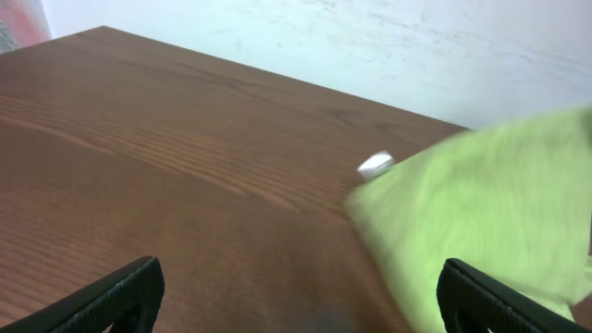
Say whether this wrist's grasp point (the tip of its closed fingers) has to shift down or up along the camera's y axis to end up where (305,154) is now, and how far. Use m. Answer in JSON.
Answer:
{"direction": "up", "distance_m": 0.052}

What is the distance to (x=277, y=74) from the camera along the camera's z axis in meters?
0.611

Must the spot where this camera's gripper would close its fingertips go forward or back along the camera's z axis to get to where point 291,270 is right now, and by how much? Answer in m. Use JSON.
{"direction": "forward", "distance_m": 0.175}

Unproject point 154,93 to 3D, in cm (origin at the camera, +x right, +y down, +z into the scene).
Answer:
(-22.1, -11.3, 46.1)

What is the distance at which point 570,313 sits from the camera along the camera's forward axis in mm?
285

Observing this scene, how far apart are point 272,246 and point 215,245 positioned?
53 millimetres

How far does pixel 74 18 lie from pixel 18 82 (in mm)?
391

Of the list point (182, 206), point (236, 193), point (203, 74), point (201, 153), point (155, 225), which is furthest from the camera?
point (203, 74)

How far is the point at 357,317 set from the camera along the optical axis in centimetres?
24.8

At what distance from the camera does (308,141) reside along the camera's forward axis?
440 millimetres

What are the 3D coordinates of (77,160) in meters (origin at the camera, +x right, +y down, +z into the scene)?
(-0.241, -0.007, 0.323)

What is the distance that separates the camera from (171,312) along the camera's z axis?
22.4 cm

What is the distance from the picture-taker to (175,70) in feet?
1.761

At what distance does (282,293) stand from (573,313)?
0.284 metres

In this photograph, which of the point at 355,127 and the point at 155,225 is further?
the point at 355,127

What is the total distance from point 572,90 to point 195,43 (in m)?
0.742

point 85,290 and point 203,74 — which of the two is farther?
point 203,74

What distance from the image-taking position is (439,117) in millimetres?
614

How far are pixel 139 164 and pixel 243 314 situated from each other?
8.20 inches

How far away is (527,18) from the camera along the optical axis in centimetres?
49.2

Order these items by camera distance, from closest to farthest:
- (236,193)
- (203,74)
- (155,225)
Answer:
1. (155,225)
2. (236,193)
3. (203,74)

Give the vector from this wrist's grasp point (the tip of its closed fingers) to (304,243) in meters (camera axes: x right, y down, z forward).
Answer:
(0.007, 0.042, 0.201)

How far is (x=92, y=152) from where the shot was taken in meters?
0.338

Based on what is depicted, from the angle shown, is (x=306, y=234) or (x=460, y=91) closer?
(x=306, y=234)

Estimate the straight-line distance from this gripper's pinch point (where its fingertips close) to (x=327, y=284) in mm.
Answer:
188

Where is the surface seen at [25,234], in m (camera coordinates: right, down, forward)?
(-0.228, 0.056, 0.248)

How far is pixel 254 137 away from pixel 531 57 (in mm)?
501
